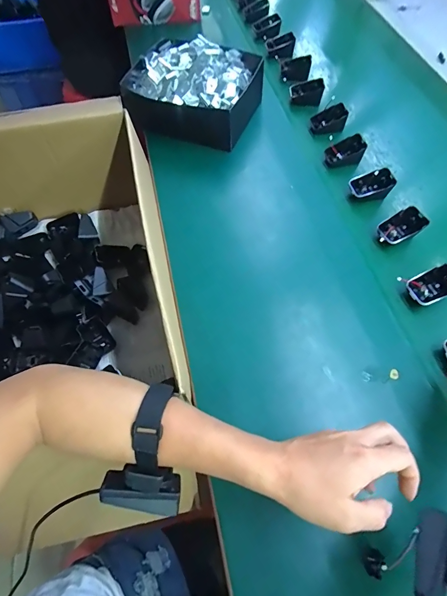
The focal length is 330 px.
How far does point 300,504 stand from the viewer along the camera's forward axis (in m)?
0.27

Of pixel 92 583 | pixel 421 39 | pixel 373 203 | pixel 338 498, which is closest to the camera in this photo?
pixel 338 498

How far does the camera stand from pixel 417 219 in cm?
53.8

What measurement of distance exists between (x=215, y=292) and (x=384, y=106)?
1.18 metres

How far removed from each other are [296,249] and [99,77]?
1433 mm

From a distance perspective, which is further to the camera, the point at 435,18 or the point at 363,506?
the point at 435,18

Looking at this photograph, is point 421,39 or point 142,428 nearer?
point 142,428

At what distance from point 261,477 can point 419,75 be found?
137.3 cm

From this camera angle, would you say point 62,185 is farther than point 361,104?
No

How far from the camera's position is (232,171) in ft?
2.05

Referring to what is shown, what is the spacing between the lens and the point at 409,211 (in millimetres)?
545

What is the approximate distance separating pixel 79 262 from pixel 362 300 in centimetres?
51.6

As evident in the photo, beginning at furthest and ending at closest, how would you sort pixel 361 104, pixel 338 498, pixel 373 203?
pixel 361 104 → pixel 373 203 → pixel 338 498

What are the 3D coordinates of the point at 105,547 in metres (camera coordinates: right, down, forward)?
(-0.180, 0.383, 0.496)

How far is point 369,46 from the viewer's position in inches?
45.85

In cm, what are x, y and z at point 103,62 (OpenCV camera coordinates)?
(-50.5, -99.0, 140.2)

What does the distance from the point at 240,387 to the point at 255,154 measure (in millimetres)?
459

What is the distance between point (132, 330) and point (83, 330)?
0.288 feet

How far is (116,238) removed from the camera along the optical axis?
2.306 ft

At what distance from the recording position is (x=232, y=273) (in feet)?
1.78

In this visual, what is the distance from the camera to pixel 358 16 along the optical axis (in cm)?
112.1

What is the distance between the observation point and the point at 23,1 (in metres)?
1.50

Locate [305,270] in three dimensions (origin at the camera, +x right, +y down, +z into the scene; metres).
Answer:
(0.130, -0.043, 0.531)
